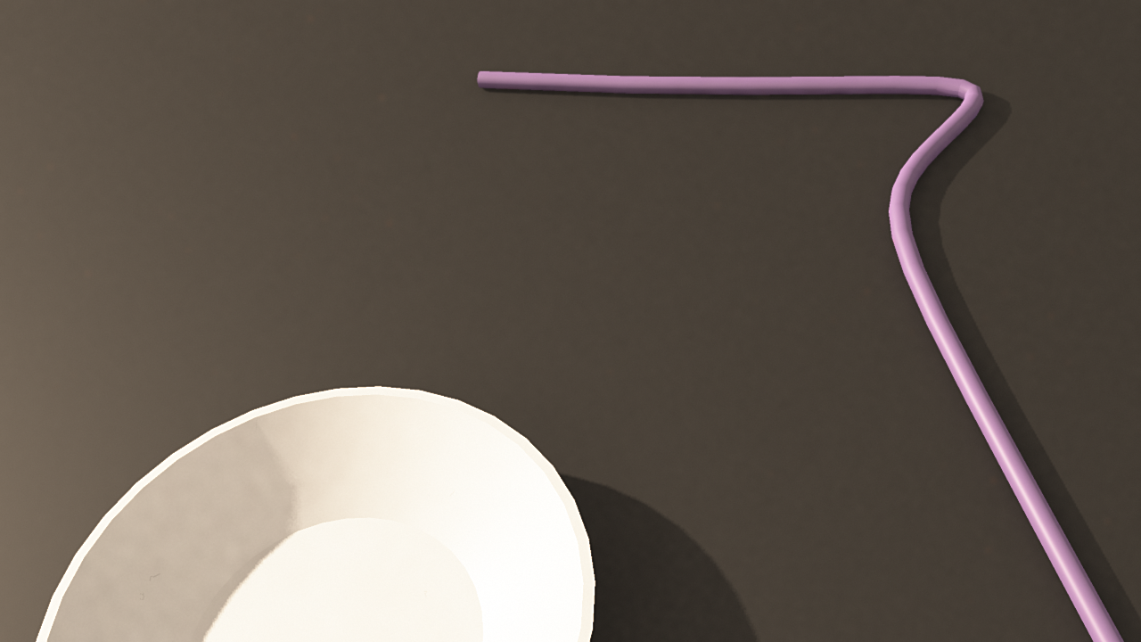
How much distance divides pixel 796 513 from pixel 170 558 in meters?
0.178

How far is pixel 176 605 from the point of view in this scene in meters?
0.355

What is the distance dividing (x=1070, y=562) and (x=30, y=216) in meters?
0.393

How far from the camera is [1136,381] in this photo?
0.367 metres

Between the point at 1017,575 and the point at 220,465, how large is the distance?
0.225m

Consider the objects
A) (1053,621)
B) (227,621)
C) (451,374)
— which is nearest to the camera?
(1053,621)

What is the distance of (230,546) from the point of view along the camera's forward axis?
1.203ft

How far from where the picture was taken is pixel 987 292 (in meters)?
0.397

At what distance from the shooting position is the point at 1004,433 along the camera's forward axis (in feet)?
1.161

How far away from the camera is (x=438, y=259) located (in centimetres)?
44.4

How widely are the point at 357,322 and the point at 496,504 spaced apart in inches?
4.13

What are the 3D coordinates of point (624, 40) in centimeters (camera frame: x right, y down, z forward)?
(2.2, -11.4, 51.4)

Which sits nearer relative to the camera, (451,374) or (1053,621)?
(1053,621)

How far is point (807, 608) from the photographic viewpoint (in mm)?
334

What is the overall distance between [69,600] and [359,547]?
7.9 cm

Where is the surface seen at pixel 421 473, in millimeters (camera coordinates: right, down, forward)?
(-43, 44, 368)

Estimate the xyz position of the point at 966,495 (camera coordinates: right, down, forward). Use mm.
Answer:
(109, 48, 350)

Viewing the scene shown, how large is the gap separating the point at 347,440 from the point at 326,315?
0.073m

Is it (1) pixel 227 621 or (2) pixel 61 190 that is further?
(2) pixel 61 190

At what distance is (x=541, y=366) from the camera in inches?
15.92

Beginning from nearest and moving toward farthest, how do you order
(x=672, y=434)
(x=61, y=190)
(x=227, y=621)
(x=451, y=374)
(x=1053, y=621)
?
(x=1053, y=621) → (x=227, y=621) → (x=672, y=434) → (x=451, y=374) → (x=61, y=190)

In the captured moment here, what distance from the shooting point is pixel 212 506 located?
36.9cm
